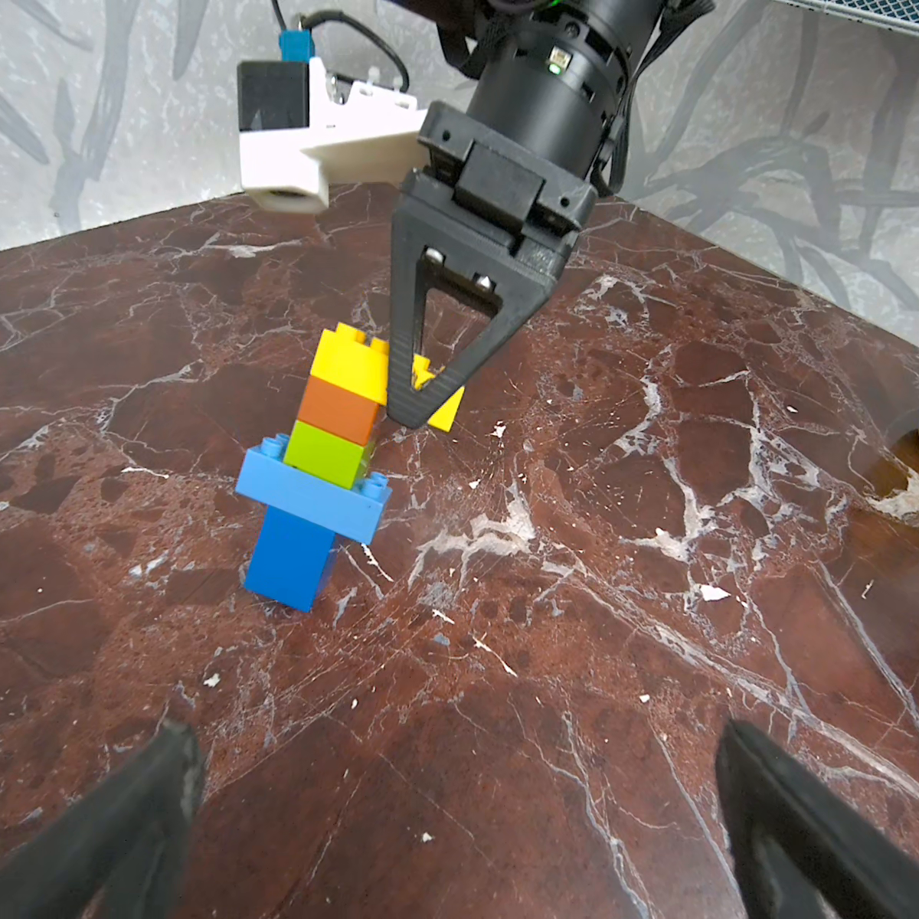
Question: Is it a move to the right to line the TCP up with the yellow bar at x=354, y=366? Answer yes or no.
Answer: no

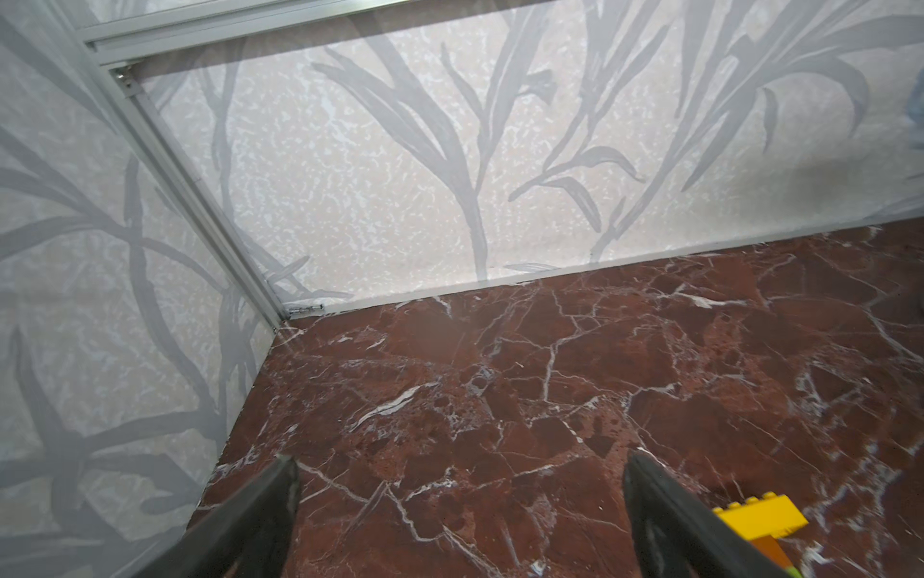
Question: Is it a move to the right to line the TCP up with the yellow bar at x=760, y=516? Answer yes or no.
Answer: yes

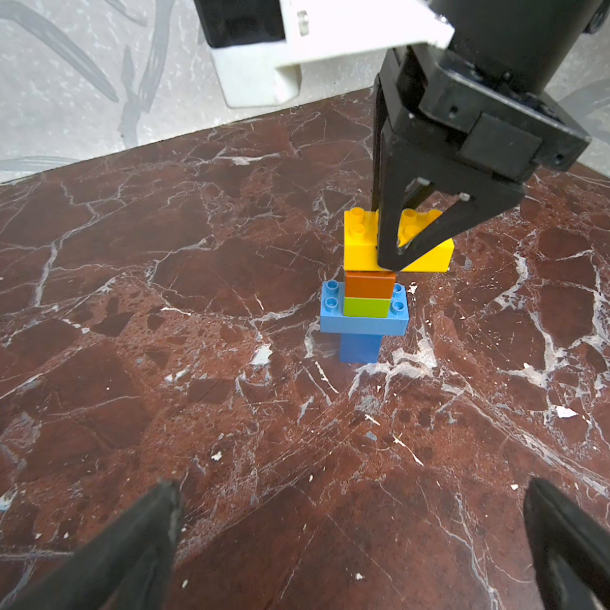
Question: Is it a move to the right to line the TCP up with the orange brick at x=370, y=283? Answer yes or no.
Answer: yes

